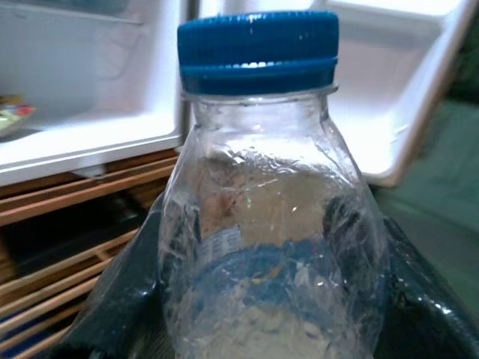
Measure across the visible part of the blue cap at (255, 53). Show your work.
Physical size ≈ 3.3 cm
Opposite edges: (178, 58), (338, 48)
Size in pixels = √((338 − 178)² + (58 − 48)²) = 160 px
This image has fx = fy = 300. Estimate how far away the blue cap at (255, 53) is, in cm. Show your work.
Depth = focal length × physical size / size in pixels = 300 × 3.3 / 160 = 6.2 cm
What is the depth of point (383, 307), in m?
0.063
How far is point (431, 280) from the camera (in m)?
0.061
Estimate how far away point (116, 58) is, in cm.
62.2
